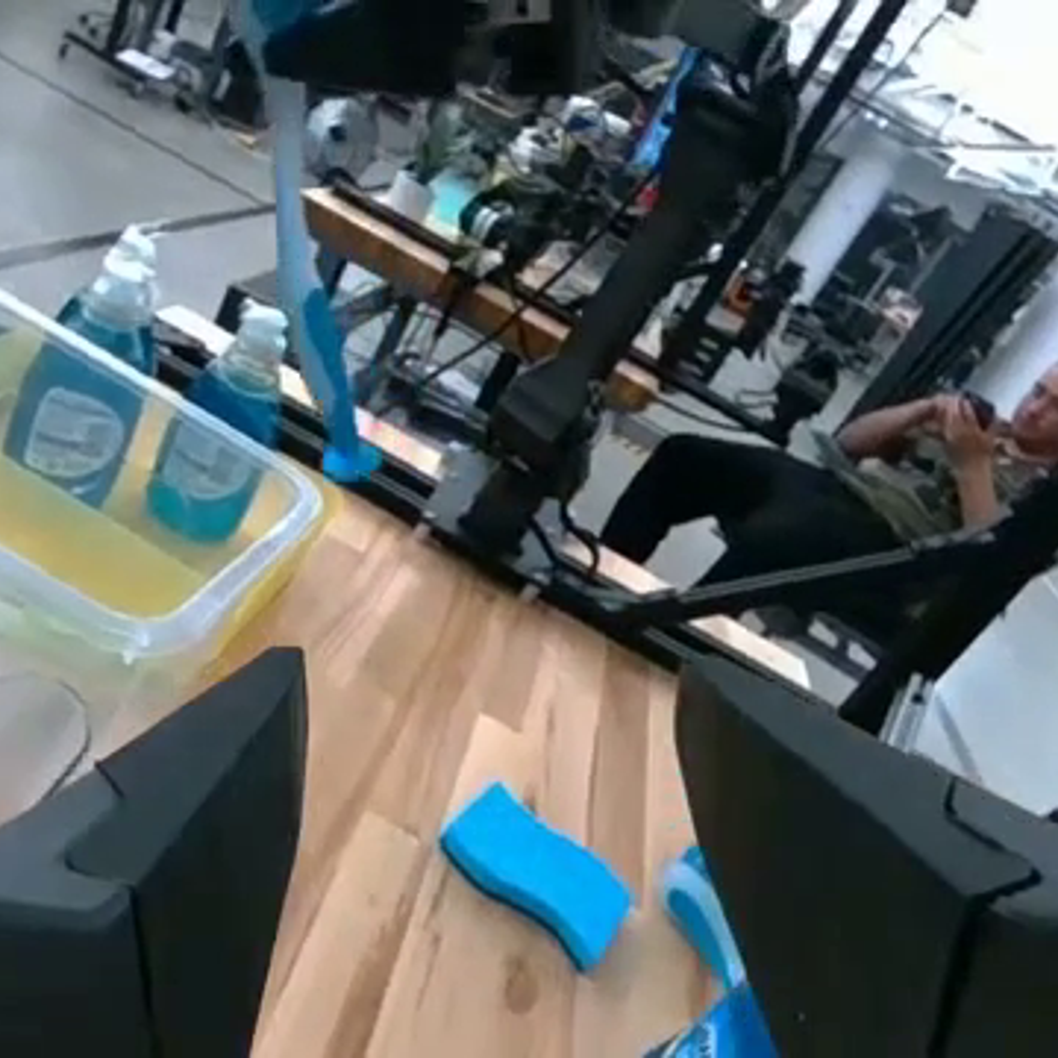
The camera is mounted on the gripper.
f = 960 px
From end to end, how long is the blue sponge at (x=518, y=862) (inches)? approx. 4.1 in
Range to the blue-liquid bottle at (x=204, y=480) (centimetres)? approx. 51.2 cm
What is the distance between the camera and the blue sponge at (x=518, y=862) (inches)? approx. 20.9 in
